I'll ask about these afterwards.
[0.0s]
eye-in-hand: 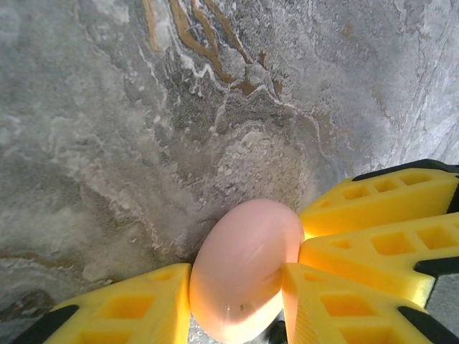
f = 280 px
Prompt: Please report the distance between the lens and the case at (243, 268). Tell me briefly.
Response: Looks like 3.0 in.

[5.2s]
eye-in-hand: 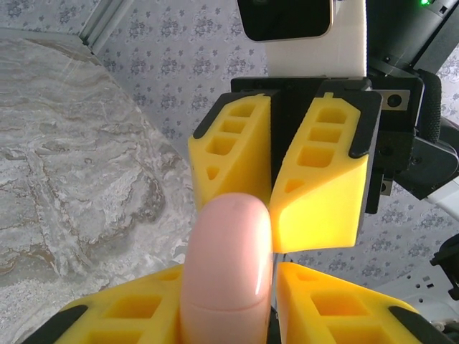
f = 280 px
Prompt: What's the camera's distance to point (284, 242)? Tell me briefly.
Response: It's roughly 3.2 in from the lens.

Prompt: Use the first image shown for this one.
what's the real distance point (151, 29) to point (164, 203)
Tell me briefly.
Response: ~1.8 in

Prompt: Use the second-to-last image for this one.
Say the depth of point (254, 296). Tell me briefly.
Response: Somewhere near 3.2 in.

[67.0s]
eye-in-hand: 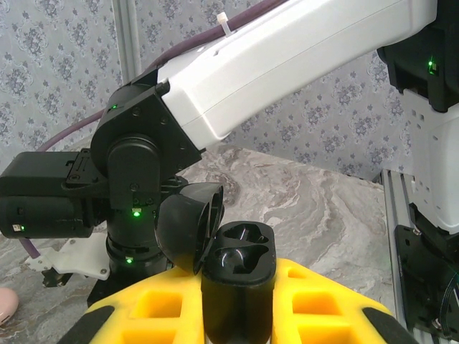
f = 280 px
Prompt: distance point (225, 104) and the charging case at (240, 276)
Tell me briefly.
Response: About 4.6 in, straight-line.

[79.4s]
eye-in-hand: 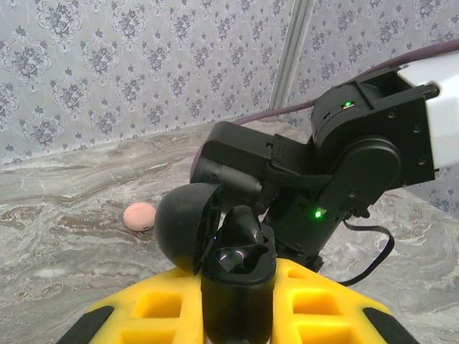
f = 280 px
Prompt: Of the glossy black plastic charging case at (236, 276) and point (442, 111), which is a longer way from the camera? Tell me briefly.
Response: point (442, 111)

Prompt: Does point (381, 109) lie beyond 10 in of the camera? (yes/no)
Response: No

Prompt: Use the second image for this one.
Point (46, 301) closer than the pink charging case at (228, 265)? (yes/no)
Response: No

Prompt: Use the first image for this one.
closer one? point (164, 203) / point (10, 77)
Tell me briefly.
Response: Pretty sure it's point (10, 77).

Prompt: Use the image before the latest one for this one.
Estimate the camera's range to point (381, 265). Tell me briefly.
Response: Somewhere near 17.6 in.

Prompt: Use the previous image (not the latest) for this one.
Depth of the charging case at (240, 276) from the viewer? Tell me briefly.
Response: About 2.5 in from the camera.

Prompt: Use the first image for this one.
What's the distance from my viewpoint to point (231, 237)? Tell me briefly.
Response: It's 3.1 in away.

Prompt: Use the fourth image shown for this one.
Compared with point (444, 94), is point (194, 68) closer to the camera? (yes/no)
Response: No

